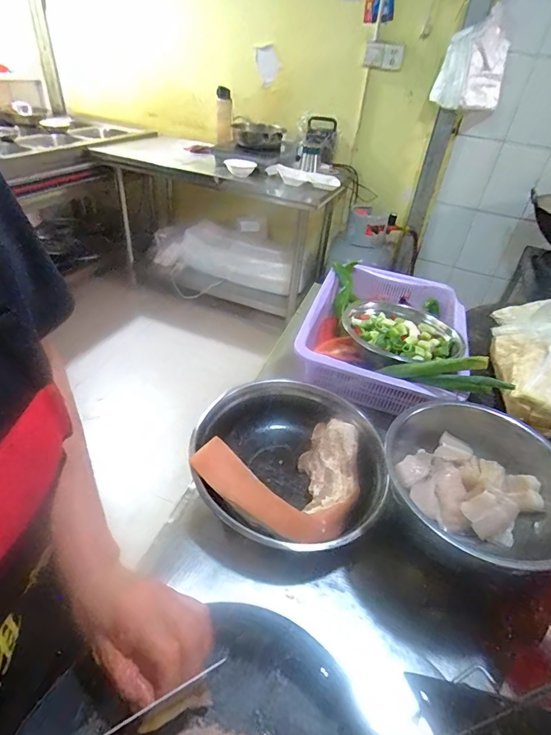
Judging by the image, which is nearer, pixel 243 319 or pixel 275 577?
pixel 275 577

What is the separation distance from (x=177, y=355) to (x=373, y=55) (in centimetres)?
172.5

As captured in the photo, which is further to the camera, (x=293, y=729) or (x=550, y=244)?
(x=550, y=244)

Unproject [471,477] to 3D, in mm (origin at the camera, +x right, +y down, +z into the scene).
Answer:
(231, 130, 469)

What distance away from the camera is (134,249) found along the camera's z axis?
2.242 meters

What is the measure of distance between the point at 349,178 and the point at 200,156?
758 millimetres

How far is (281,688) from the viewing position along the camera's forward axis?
0.360 m

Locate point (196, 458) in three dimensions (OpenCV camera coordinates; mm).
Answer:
(-96, 111, 485)

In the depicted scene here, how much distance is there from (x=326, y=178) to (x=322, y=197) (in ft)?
0.709

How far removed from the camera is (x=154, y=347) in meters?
2.224

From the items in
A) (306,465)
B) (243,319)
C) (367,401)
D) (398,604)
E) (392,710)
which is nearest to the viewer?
(392,710)

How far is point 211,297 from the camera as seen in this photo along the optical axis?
87.44 inches

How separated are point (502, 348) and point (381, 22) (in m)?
1.687

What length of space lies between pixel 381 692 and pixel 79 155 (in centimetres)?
240.4

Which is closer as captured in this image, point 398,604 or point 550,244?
point 398,604

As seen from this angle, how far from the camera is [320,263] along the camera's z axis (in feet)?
7.246

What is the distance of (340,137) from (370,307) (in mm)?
1619

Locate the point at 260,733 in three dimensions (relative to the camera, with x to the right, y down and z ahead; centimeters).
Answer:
(-1.3, 30.8, 33.5)

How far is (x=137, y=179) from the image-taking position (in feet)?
6.752

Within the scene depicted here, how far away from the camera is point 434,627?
1.443ft

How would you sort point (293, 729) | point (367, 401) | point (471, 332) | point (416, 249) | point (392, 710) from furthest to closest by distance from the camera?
point (416, 249) → point (471, 332) → point (367, 401) → point (392, 710) → point (293, 729)

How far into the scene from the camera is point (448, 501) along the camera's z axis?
45.9cm

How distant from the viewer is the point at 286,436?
0.624m
